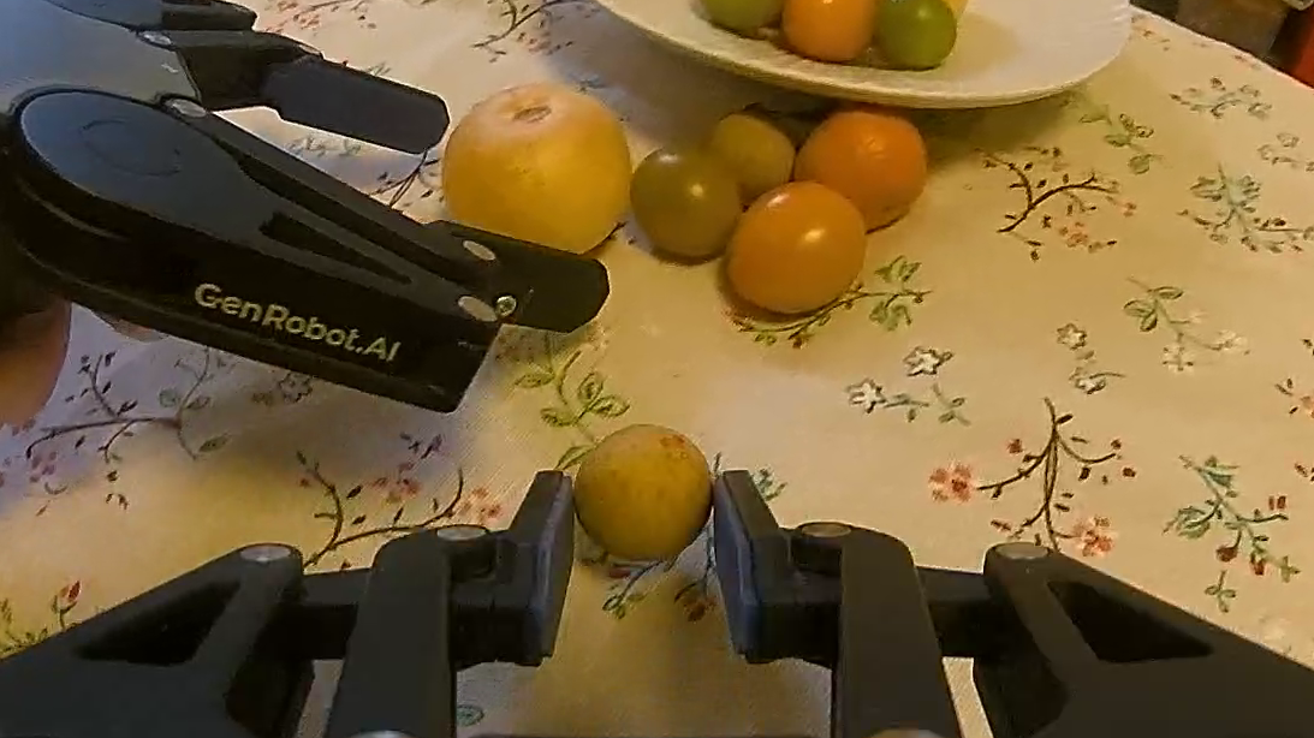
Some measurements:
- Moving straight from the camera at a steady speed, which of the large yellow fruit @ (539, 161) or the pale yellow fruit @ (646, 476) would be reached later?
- the large yellow fruit
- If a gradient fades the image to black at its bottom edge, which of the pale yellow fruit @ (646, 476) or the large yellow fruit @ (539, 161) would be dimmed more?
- the pale yellow fruit
